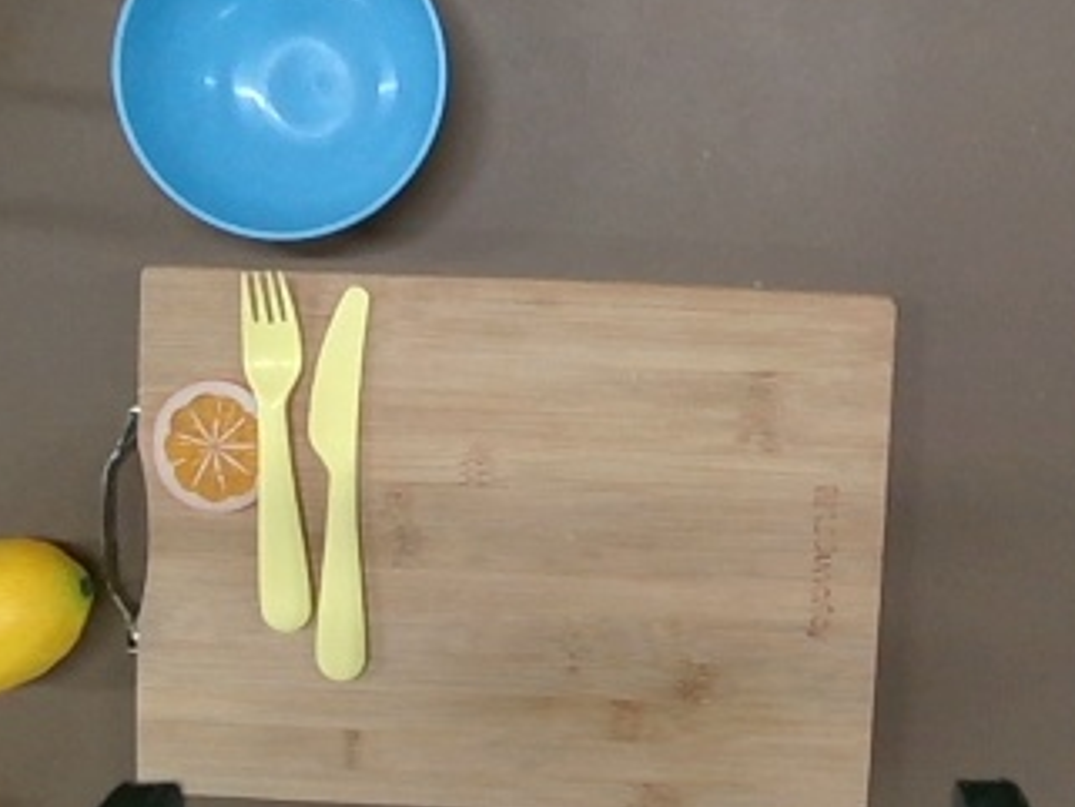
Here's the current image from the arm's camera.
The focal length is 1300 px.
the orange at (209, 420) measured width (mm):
46
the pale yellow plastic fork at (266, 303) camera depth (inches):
22.0
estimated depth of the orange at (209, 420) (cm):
56.5
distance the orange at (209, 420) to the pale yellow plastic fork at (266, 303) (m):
0.058
